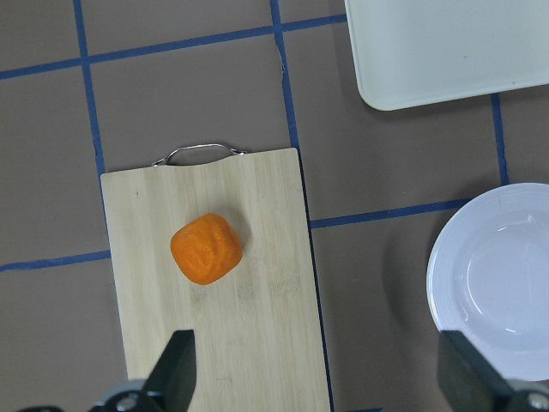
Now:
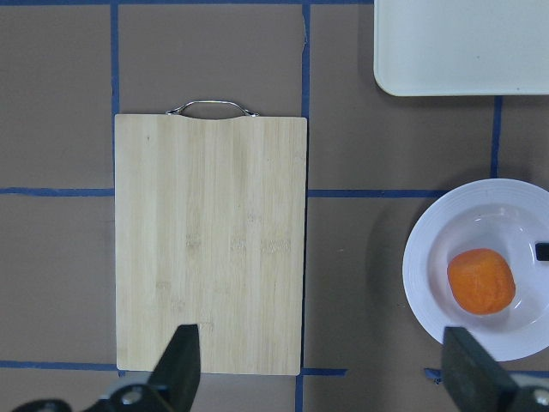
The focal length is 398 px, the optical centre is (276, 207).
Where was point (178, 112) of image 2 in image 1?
[164, 162]
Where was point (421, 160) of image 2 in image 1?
[425, 173]
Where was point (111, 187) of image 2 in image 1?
[107, 249]
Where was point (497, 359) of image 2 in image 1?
[545, 376]
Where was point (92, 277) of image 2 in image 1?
[99, 346]
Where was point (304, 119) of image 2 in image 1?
[295, 149]
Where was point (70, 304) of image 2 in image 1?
[81, 377]
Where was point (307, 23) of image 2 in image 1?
[282, 52]
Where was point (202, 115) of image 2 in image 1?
[188, 161]
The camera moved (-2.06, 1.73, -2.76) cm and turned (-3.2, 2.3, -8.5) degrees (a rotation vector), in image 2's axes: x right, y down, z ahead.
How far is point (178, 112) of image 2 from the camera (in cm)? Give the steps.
In image 1: (164, 162)
Lens distortion: small
Corrected for the turn = (164, 162) rotated by (3.2, -2.3, 8.5) degrees = (155, 121)
Shift in x = 155 − 178 = -23 px
Pixels from centre = 155 − 276 = -121 px
Depth = (focal length × move right − pixels from centre × move ahead) ÷ shift = (398 × (-2.06) − (-121) × (-2.76)) ÷ (-23) = (-819.88 − 333.96) ÷ (-23) = -1153.84 ÷ (-23) = 50.2 cm
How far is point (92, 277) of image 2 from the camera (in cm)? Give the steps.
In image 1: (99, 346)
Lens distortion: small
Corrected for the turn = (99, 346) rotated by (3.2, -2.3, 8.5) degrees = (65, 295)
Shift in x = 65 − 92 = -27 px
Pixels from centre = 65 − 276 = -211 px
Depth = (focal length × move right − pixels from centre × move ahead) ÷ shift = (398 × (-2.06) − (-211) × (-2.76)) ÷ (-27) = (-819.88 − 582.36) ÷ (-27) = -1402.24 ÷ (-27) = 51.9 cm
